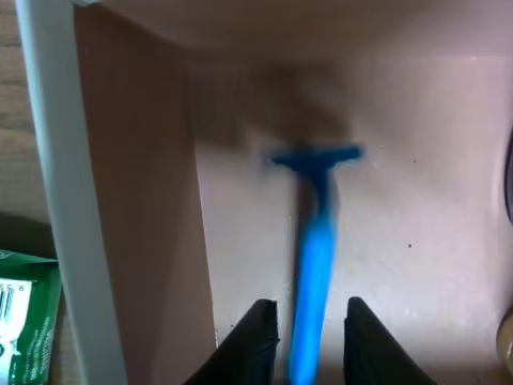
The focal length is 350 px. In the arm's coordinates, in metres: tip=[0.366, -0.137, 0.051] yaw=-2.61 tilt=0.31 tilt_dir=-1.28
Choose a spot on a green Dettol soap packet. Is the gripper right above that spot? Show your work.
Green Dettol soap packet: pixel (8, 281)
Where the gripper would land: (289, 248)
Error right in the picture ≈ -0.102 m
Error up in the picture ≈ -0.004 m
Picture right, in the arm's axes = (cos(yaw), sin(yaw)) = (cos(-2.61), sin(-2.61)) = (-0.862, -0.507)
Picture up, in the arm's axes = (-sin(yaw), cos(yaw)) = (0.507, -0.862)
Move = error right × picture right + error up × picture up = -0.102 × (-0.862, -0.507) + (-0.004) × (0.507, -0.862) = (0.086, 0.055) m
Target = tip + move = (0.366, -0.137) + (0.086, 0.055) = (0.452, -0.082) m
Distance to move = √(0.086² + 0.055²) = 0.102 m
Lined up (within 0.02 m)? 0.102 ≥ 0.02, so no
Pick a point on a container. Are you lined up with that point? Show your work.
Container: pixel (179, 86)
Where the gripper would land: (289, 248)
Error right in the picture ≈ -0.041 m
Error up in the picture ≈ 0.066 m
Picture right, in the arm's axes = (cos(yaw), sin(yaw)) = (cos(-2.61), sin(-2.61)) = (-0.862, -0.507)
Picture up, in the arm's axes = (-sin(yaw), cos(yaw)) = (0.507, -0.862)
Move = error right × picture right + error up × picture up = -0.041 × (-0.862, -0.507) + 0.066 × (0.507, -0.862) = (0.069, -0.036) m
Target = tip + move = (0.366, -0.137) + (0.069, -0.036) = (0.435, -0.173) m
Distance to move = √(0.069² + (-0.036)²) = 0.078 m
Lined up (within 0.02 m)? 0.078 ≥ 0.02, so no
